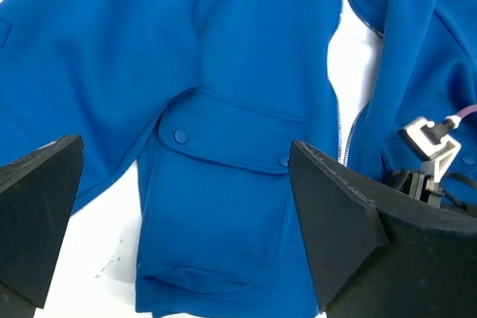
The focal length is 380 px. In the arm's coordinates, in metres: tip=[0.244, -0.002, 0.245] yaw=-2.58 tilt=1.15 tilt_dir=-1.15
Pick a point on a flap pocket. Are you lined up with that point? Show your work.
Flap pocket: at (223, 149)
Where the gripper would land, going straight down: (119, 176)
Gap right in the picture ≈ 0.101 m
Gap up in the picture ≈ 0.029 m
Picture right, in the arm's axes = (cos(yaw), sin(yaw)) = (cos(-2.58), sin(-2.58)) = (-0.846, -0.533)
Picture up, in the arm's axes = (-sin(yaw), cos(yaw)) = (0.533, -0.846)
Move = gap right × picture right + gap up × picture up = 0.101 × (-0.846, -0.533) + 0.029 × (0.533, -0.846) = (-0.070, -0.078) m
Goal = tip + move = (0.244, -0.002) + (-0.070, -0.078) = (0.174, -0.080) m
Distance to move = √((-0.070)² + (-0.078)²) = 0.105 m
Lined up (within 0.02 m)? 0.105 ≥ 0.02, so no
